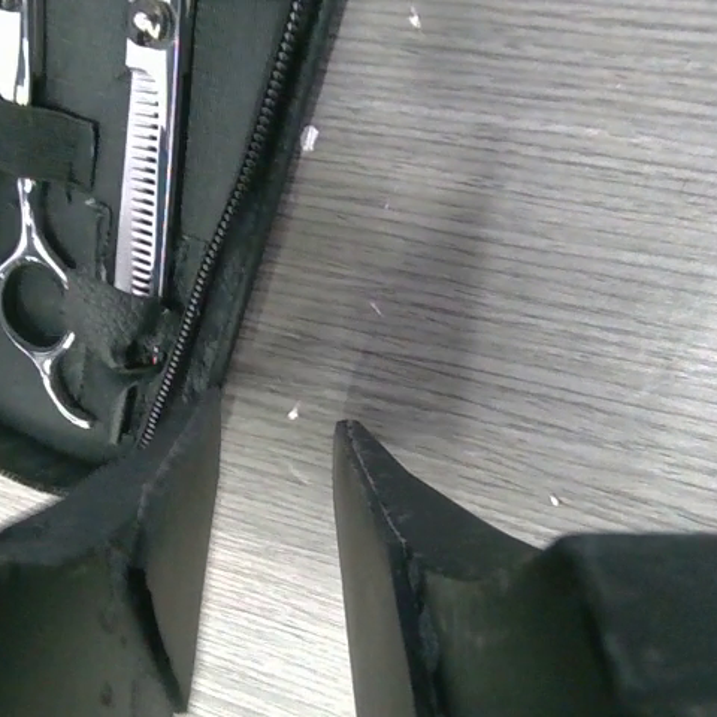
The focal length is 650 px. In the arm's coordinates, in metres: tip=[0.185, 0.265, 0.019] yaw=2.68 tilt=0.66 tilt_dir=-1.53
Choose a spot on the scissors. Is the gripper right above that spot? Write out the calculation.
Scissors: at (9, 36)
Going straight down, the gripper lands at: (282, 421)
Offset right in the image: about -0.058 m
Offset up in the image: about 0.086 m
Image right, in the arm's axes = (cos(yaw), sin(yaw)) = (cos(2.68), sin(2.68)) = (-0.895, 0.445)
Image up, in the arm's axes = (-sin(yaw), cos(yaw)) = (-0.445, -0.895)
Move = offset right * image right + offset up * image up = -0.058 * (-0.895, 0.445) + 0.086 * (-0.445, -0.895) = (0.014, -0.103) m
Goal = tip + move = (0.185, 0.265) + (0.014, -0.103) = (0.199, 0.162) m
Length of the move = sqrt(0.014^2 + (-0.103)^2) = 0.104 m
Lined up (within 0.02 m)? 0.104 >= 0.02, so no
